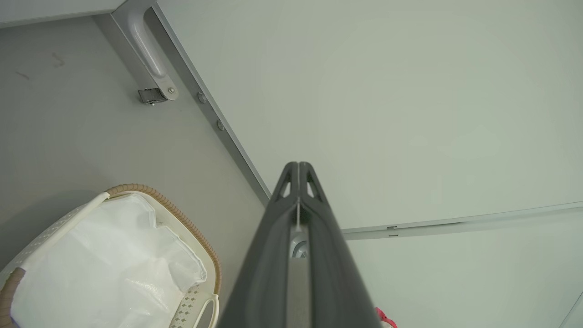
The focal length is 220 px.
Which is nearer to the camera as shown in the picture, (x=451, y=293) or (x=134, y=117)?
(x=134, y=117)

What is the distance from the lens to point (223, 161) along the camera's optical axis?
77.1cm

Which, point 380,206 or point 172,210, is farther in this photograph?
point 380,206

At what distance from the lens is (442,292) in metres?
1.019

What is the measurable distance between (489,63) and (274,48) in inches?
19.24

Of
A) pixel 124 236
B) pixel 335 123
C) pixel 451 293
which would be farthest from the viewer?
pixel 451 293

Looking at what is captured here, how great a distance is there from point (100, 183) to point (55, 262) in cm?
17.9

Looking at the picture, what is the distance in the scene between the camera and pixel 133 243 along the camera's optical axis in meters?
0.392

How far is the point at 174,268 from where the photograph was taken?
1.494ft

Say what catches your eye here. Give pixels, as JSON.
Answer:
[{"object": "small red scrap", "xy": [385, 319]}]

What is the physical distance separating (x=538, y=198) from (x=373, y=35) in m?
0.695

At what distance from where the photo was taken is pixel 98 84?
0.461m

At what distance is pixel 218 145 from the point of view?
768 mm

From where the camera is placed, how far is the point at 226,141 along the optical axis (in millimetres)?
809

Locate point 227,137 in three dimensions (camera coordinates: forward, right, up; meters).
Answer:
(0.824, -0.237, 0.071)

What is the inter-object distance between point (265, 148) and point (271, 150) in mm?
22

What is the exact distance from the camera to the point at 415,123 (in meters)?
0.589

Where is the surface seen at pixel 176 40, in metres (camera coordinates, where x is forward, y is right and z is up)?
(0.591, -0.314, 0.314)
